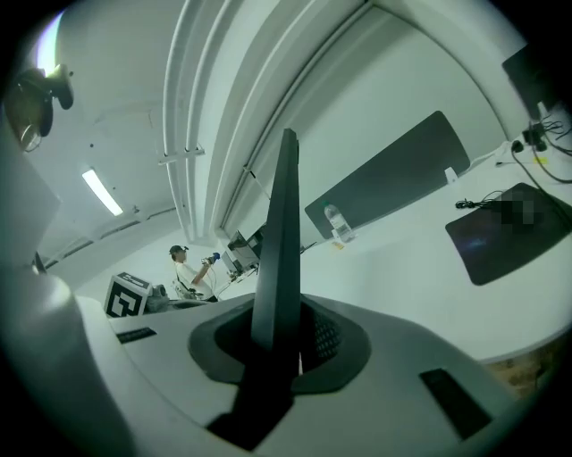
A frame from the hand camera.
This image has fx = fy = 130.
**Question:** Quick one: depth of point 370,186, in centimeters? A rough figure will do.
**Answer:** 53 cm.

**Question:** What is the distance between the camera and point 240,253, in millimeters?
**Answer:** 1495 mm.

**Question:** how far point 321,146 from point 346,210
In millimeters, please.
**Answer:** 518 mm.

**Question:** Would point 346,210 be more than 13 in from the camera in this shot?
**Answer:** Yes.

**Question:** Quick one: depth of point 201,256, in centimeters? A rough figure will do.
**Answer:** 303 cm.

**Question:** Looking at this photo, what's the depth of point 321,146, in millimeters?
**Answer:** 848 mm.

